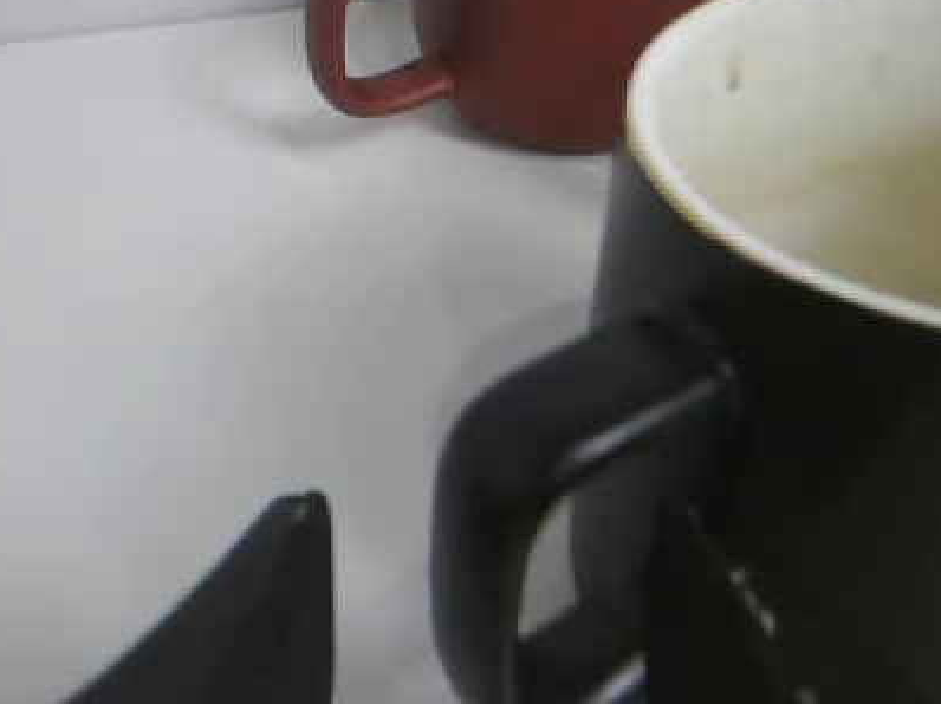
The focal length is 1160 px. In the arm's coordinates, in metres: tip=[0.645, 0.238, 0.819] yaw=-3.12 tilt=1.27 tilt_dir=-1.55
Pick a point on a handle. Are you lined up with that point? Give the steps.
Handle: pixel (521, 532)
Where the gripper would land if lowered straight down: (482, 574)
Gap right in the picture ~ 0.004 m
Gap up in the picture ~ 0.002 m
Picture right, in the arm's axes = (cos(yaw), sin(yaw)) = (cos(-3.12), sin(-3.12)) = (-1.000, -0.022)
Picture up, in the arm's axes = (-sin(yaw), cos(yaw)) = (0.022, -1.000)
Move = gap right * picture right + gap up * picture up = 0.004 * (-1.000, -0.022) + 0.002 * (0.022, -1.000) = (-0.004, -0.002) m
Target = tip + move = (0.645, 0.238) + (-0.004, -0.002) = (0.641, 0.236) m
Distance to move = sqrt((-0.004)**2 + (-0.002)**2) = 0.004 m
Lined up (within 0.02 m)? 0.004 < 0.02, so yes
